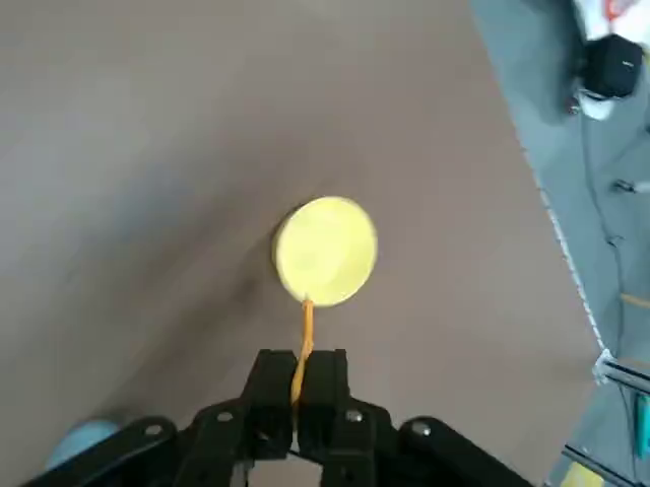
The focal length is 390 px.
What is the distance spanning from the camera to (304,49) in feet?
1.393

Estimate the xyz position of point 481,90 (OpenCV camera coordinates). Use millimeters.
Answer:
(218, -223, 554)

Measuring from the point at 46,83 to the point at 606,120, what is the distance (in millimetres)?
2392

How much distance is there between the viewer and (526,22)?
161.0 centimetres

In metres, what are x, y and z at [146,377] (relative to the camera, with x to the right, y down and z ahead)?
(-0.183, 0.132, 0.394)

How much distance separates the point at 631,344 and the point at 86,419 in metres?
3.020

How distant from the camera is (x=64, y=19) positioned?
1.065ft

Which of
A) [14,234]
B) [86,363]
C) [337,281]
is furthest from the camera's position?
[337,281]

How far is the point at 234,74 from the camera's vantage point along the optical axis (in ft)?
1.293

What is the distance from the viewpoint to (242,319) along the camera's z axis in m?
0.434

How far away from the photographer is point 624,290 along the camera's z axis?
7.603ft

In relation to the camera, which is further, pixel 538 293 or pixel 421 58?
pixel 538 293

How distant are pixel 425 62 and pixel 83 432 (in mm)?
557

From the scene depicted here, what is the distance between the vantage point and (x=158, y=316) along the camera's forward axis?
392mm

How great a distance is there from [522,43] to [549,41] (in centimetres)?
17.9

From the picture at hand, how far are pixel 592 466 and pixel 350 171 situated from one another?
107.9cm

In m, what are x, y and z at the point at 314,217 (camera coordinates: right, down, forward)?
(-0.016, -0.035, 0.455)

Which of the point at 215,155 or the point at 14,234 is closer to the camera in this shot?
the point at 14,234

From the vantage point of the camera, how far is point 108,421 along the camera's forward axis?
0.382 metres

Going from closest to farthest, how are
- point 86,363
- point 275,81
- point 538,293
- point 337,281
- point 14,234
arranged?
point 14,234 < point 86,363 < point 275,81 < point 337,281 < point 538,293

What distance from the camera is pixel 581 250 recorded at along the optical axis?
6.713 ft

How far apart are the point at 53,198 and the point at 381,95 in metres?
0.363
